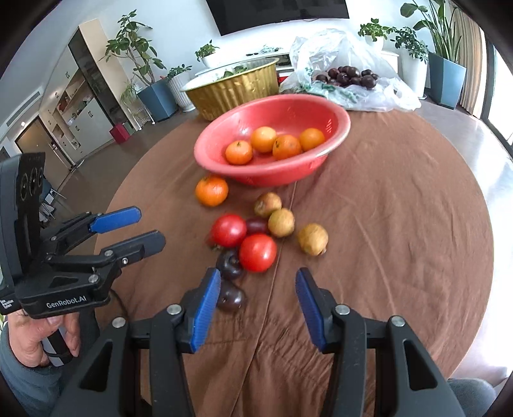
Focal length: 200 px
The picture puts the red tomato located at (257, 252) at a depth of 6.2 inches.
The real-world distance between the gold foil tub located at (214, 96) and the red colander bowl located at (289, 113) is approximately 6.5 inches.
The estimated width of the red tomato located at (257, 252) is 1.2 inches.
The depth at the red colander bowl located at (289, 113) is 10.7 inches.
